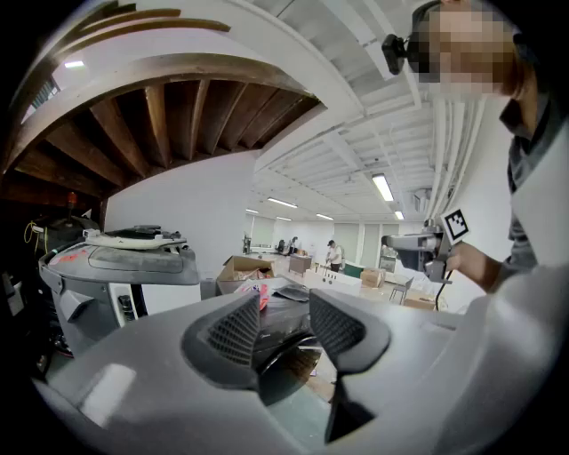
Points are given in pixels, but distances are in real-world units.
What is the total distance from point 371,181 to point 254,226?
15.322ft

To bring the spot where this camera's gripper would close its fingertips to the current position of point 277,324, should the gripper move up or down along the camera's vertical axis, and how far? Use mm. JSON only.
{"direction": "down", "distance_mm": 382}

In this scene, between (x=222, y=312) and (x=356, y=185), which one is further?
(x=356, y=185)

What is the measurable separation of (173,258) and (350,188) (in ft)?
11.534

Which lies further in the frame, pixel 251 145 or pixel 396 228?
pixel 396 228

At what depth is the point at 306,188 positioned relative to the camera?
3.433m

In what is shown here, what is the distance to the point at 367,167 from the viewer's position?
76.98 inches

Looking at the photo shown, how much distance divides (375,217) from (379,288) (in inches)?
106.76

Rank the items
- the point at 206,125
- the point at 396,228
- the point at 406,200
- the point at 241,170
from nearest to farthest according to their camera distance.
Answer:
the point at 206,125
the point at 241,170
the point at 406,200
the point at 396,228

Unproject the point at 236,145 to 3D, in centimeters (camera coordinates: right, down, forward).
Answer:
(-70.3, -110.9, 160.9)

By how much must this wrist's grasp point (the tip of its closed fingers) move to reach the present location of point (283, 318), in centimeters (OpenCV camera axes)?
(-2.8, 38.0, 44.2)

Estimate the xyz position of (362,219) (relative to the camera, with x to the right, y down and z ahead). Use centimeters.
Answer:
(307.8, -28.5, 508.6)

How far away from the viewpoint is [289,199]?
15.146ft

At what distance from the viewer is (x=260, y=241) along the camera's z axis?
5.891m

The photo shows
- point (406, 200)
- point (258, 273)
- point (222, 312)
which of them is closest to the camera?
point (222, 312)

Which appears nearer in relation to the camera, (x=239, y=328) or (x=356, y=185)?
(x=239, y=328)

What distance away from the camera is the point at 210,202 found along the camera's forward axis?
155.5 cm

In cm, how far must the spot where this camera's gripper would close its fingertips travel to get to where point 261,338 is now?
54.3

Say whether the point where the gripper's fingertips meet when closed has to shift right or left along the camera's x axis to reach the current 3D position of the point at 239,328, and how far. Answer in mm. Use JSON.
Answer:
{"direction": "left", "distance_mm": 42}

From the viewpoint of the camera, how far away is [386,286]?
416.3cm

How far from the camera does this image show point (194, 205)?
4.667 ft

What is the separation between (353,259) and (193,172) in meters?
5.921

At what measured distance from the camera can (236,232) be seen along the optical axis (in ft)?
6.142

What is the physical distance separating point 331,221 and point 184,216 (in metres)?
5.356

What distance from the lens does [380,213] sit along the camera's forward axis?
450.4 cm

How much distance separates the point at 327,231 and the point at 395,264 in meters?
3.159

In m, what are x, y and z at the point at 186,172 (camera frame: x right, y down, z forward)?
(-1.191, -0.628, 1.299)
